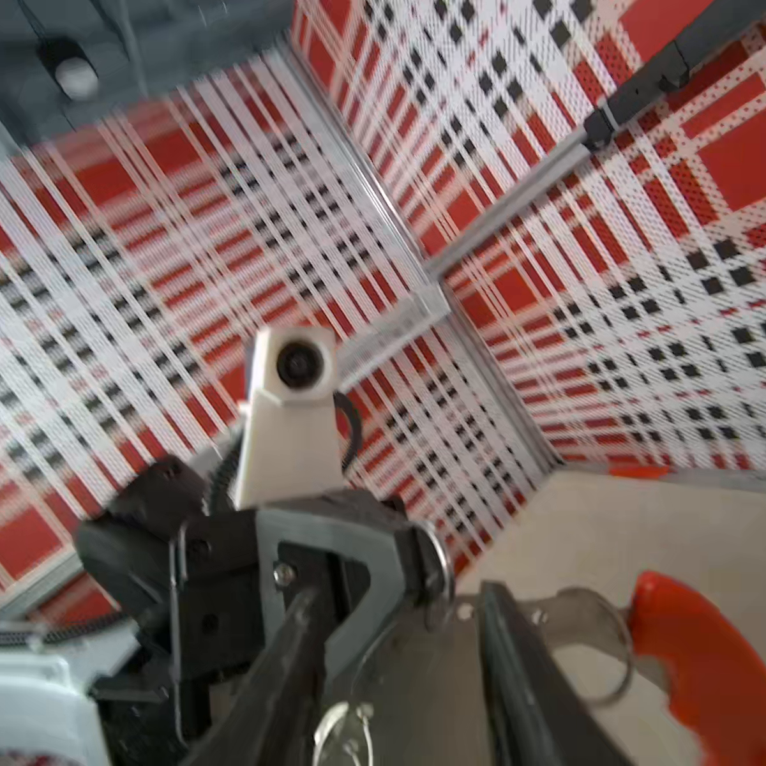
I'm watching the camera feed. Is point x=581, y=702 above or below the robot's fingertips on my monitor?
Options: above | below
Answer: below
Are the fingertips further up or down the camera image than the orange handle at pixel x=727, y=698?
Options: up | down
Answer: up
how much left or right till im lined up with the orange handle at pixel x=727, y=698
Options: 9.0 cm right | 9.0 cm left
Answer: 9.0 cm right
